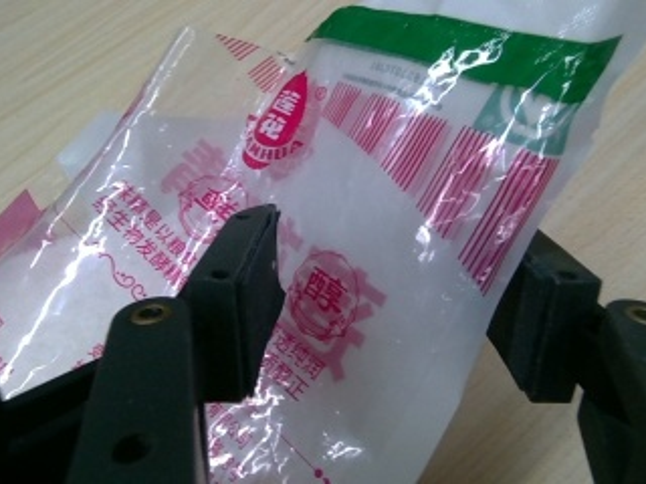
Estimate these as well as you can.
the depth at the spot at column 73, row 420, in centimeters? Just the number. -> 6.5
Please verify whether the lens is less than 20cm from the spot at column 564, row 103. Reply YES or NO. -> YES.
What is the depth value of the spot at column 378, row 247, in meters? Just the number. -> 0.091
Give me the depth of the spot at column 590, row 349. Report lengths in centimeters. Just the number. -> 6.9
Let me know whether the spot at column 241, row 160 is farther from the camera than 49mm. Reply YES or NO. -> YES.
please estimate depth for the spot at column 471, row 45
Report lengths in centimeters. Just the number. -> 9.5
